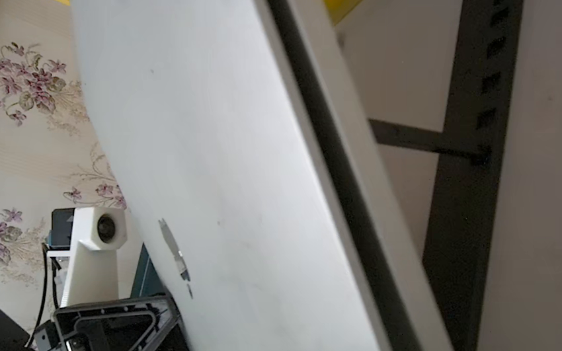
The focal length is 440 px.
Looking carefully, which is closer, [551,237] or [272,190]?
[272,190]

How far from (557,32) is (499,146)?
0.038m

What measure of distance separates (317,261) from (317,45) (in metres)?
0.031

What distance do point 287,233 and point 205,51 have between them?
0.116 feet

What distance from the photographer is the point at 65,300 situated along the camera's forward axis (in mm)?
330

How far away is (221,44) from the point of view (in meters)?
0.081

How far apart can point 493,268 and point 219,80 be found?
105 mm

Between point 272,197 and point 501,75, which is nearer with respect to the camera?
point 272,197

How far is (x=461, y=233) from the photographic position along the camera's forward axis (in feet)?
0.485

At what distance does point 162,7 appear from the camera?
10.4 cm

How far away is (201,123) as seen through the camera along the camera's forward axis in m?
0.106

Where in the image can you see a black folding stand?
(491, 42)

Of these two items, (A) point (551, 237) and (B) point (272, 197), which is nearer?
(B) point (272, 197)

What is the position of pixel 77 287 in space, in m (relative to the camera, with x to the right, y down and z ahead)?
(-0.146, 0.078, 0.334)

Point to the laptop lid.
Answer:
(209, 180)

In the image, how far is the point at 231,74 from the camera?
81 mm

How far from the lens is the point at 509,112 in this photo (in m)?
0.151

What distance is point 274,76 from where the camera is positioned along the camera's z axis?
0.067 metres

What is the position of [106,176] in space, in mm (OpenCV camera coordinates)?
(-286, 6, 779)
